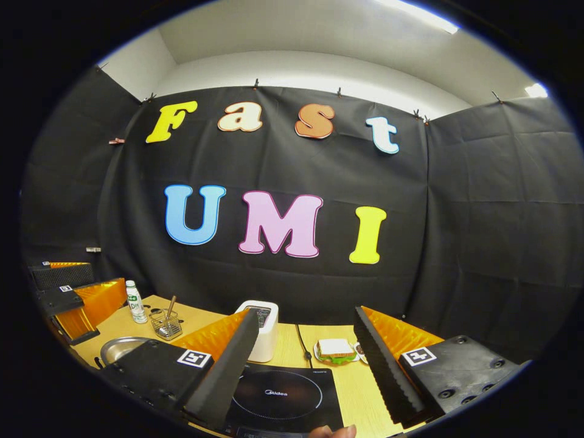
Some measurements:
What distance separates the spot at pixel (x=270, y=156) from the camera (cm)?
Relative to the camera, the spot at pixel (x=270, y=156) sits at a depth of 93.1 centimeters.
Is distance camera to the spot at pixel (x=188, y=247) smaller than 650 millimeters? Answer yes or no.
No.
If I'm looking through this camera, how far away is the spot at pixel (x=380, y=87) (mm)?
From where the picture was taken, the spot at pixel (x=380, y=87) is about 1038 millimeters away.
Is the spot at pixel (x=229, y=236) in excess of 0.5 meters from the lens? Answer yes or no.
Yes.
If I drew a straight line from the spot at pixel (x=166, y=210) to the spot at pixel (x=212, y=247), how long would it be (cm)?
The distance of the spot at pixel (x=166, y=210) from the spot at pixel (x=212, y=247) is about 32.3 centimeters.
